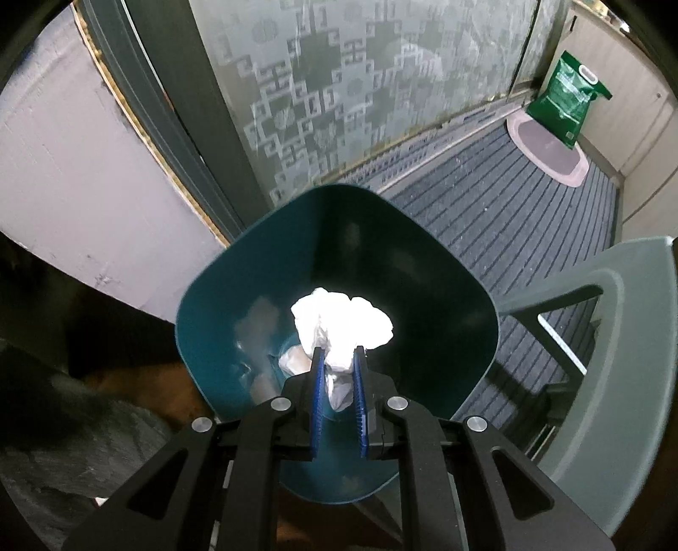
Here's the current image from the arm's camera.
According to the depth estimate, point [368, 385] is 9.2 cm from the camera.
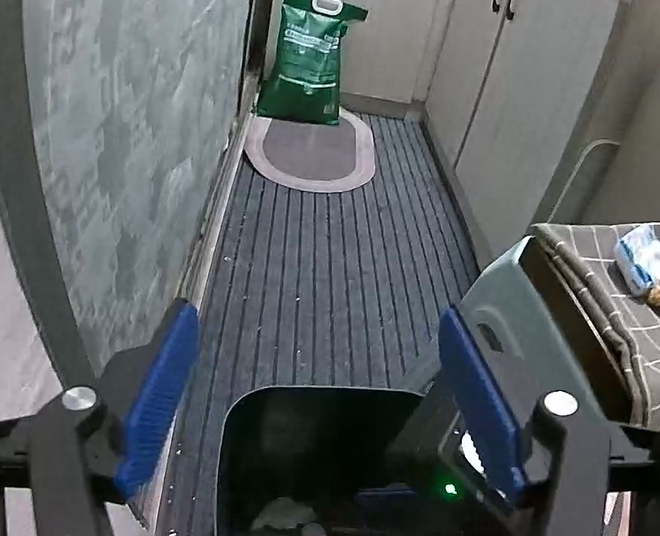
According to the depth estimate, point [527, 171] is 85.0 cm from the camera.
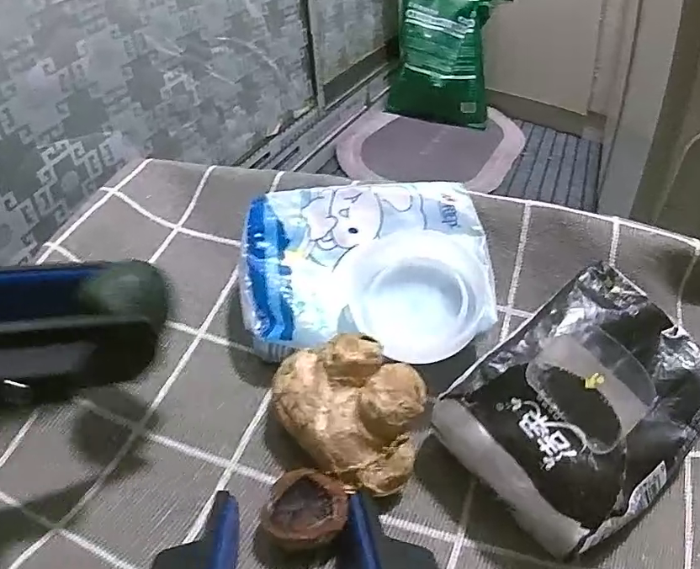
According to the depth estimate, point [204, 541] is 9.3 cm from the camera.
